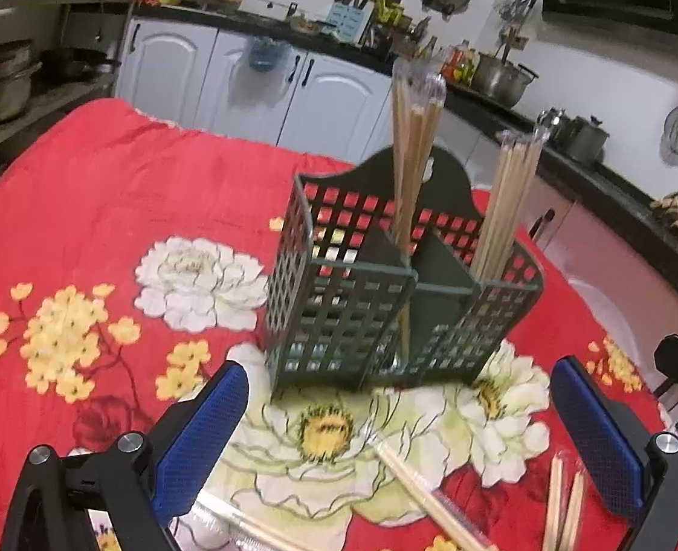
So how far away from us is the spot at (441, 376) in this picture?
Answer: I'd say 282 millimeters.
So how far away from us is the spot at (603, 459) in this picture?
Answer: I'd say 62 millimeters.
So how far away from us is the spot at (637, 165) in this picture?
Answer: I'd say 887 millimeters.
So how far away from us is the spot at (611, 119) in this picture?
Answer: I'd say 984 millimeters.
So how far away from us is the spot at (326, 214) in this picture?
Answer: I'd say 253 millimeters.
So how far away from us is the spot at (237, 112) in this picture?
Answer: I'd say 1520 millimeters.
